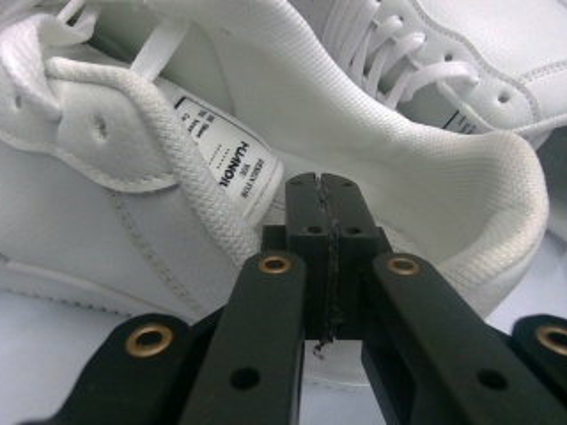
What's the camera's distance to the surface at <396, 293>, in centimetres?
6.9 centimetres.
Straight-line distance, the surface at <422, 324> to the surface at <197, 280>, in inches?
2.7 inches.
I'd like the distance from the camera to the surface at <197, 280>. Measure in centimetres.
11.1 centimetres.
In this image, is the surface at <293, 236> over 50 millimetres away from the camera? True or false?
True.
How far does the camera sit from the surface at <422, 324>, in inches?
2.4 inches.
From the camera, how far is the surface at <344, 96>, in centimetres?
12.0 centimetres.
